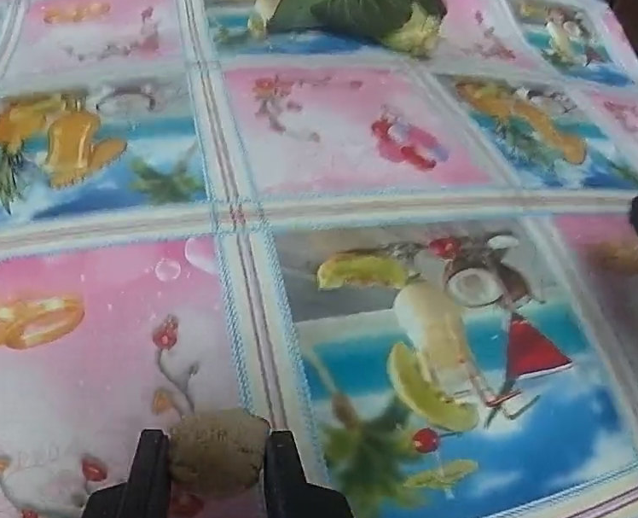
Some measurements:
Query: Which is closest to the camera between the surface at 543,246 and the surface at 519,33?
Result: surface at 543,246
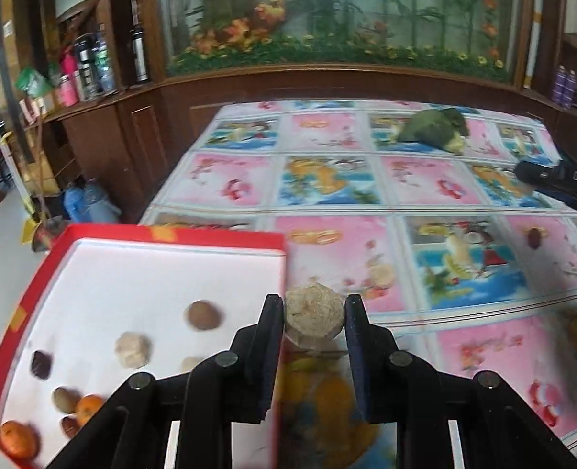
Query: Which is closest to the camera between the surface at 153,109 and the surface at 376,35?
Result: surface at 376,35
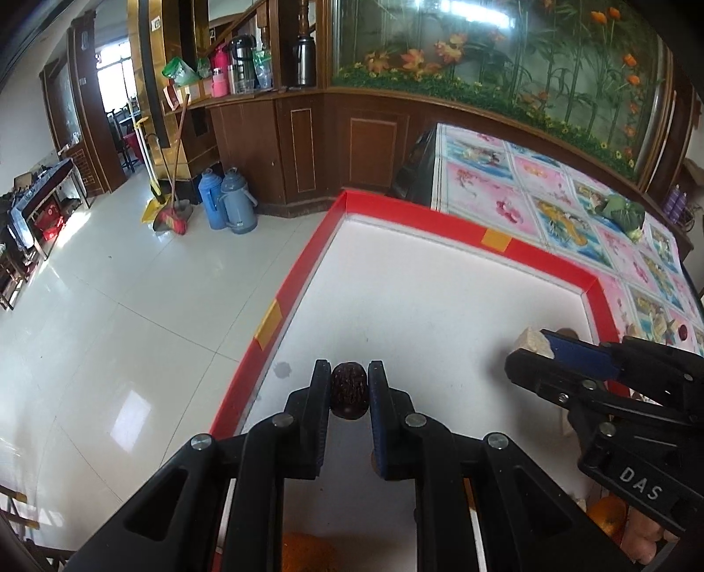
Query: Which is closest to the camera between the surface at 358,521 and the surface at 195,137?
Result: surface at 358,521
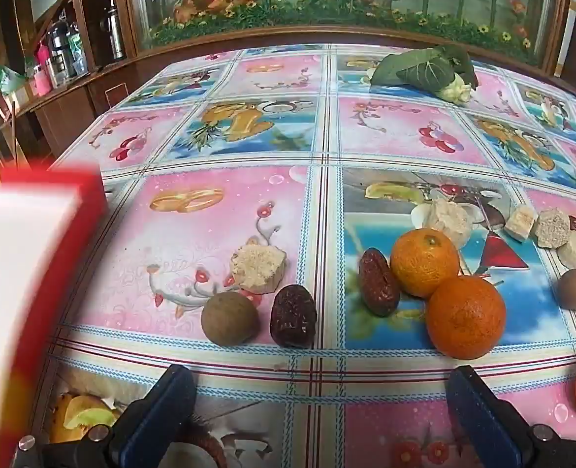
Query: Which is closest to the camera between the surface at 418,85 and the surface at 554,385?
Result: surface at 554,385
